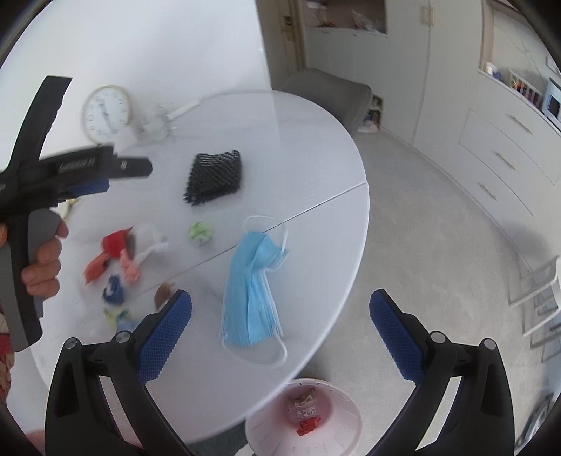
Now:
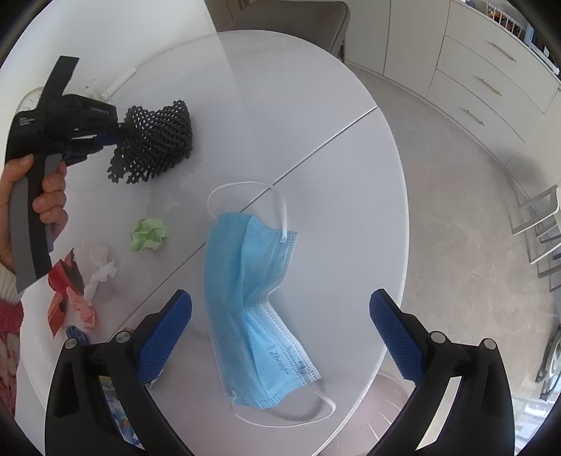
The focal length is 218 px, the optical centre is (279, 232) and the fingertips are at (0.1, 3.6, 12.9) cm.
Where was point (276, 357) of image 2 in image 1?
[260, 313]
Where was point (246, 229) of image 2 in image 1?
[262, 240]
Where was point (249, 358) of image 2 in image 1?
[244, 311]
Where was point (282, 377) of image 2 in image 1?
[260, 327]
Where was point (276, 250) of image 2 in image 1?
[275, 257]
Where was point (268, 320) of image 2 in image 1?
[261, 288]
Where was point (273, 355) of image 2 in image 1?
[259, 311]
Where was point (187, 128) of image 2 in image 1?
[238, 172]
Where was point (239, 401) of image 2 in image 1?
[229, 337]
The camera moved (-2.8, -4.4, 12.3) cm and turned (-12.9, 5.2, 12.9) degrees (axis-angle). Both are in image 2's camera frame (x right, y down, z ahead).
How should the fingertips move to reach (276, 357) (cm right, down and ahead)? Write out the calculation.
Match in image 1: (260, 313)
Lens distortion: too large to triangulate
Estimated depth ≈ 12.8 cm
Right of the camera ≈ -0.2 cm
Down from the camera ≈ 8.4 cm
From the fingertips = (right, down, depth) - fingertips = (-0.2, 8.4, 12.8) - (0.1, 3.6, 12.9) = (-0.3, 4.8, -0.1) cm
Is that point where the fingertips would close? no
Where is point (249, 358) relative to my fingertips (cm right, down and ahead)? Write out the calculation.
Match in image 1: (244, 311)
Lens distortion: too large to triangulate
Estimated depth ≈ 11.9 cm
Right of the camera ≈ -1.9 cm
Down from the camera ≈ 8.0 cm
From the fingertips = (right, down, depth) - fingertips = (-1.9, 8.0, 11.9) - (0.1, 3.6, 12.9) = (-2.0, 4.4, -1.0) cm
Is that point where the fingertips would close? no
